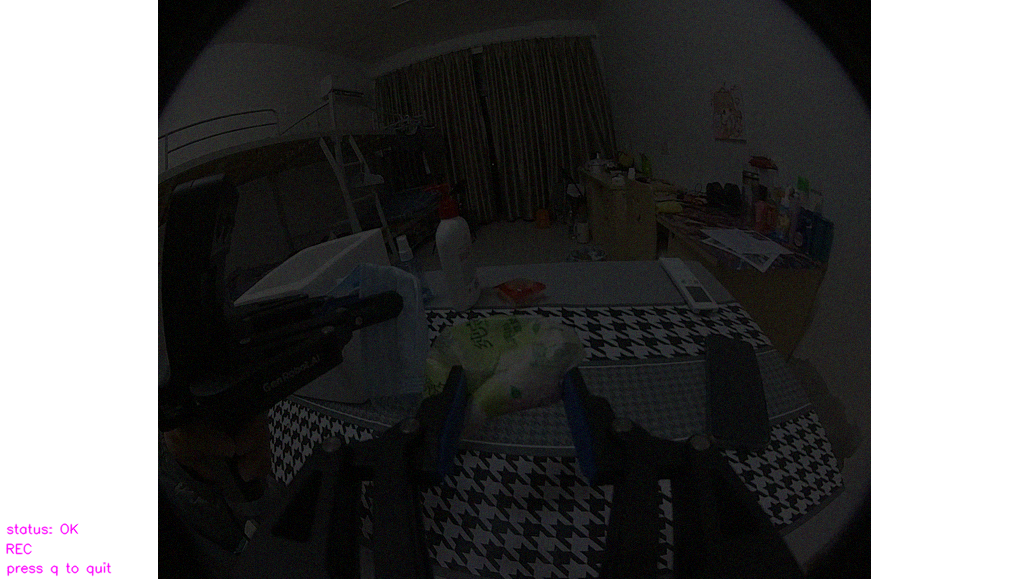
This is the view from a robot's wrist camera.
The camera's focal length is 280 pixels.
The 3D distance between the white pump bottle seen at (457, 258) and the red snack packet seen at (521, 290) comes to 10.9 centimeters.
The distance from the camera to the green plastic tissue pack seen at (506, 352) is 11.7 centimeters.
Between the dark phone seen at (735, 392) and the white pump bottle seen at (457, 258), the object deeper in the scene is the white pump bottle.
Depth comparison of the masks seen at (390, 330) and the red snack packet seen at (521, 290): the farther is the red snack packet.
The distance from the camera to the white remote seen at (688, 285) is 38.7 centimeters.
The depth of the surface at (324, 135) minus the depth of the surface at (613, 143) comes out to -170.7 centimeters.
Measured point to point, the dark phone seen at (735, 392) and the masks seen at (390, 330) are 32.7 centimeters apart.
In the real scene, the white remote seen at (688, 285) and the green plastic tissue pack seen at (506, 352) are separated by 40.1 centimeters, point to point.
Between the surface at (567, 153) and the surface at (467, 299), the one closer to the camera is the surface at (467, 299).
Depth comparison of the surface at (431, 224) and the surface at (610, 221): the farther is the surface at (431, 224).
